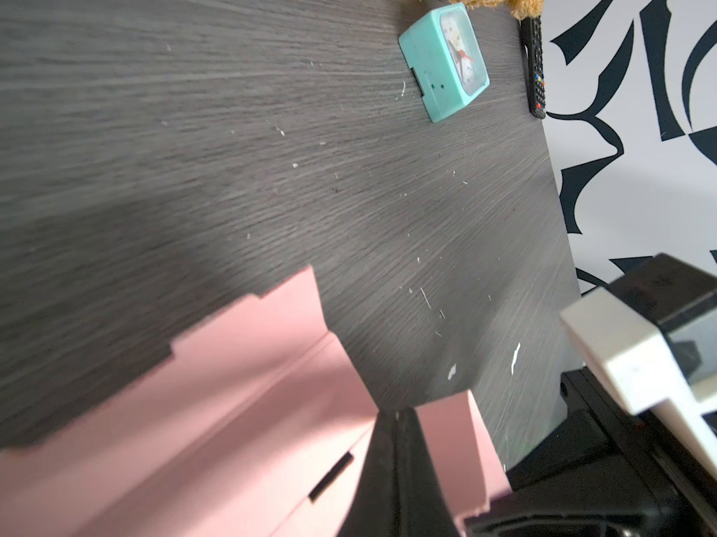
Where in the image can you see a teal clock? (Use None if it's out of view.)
444,61
